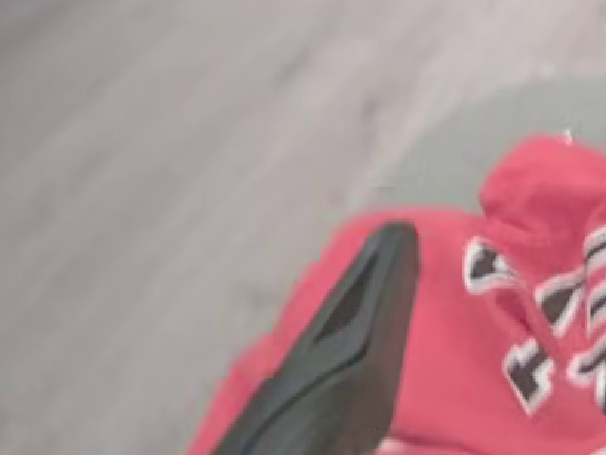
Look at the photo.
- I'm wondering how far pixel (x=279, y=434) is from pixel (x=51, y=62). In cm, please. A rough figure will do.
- Approximately 130 centimeters.
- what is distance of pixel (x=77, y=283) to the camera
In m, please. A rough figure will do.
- Approximately 0.90 meters.
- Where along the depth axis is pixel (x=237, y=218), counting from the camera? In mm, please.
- Approximately 886 millimeters.
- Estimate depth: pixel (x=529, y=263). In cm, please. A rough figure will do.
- Approximately 18 centimeters.
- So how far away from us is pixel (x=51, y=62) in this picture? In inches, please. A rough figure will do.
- Approximately 51 inches.
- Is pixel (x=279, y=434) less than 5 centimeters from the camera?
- No.
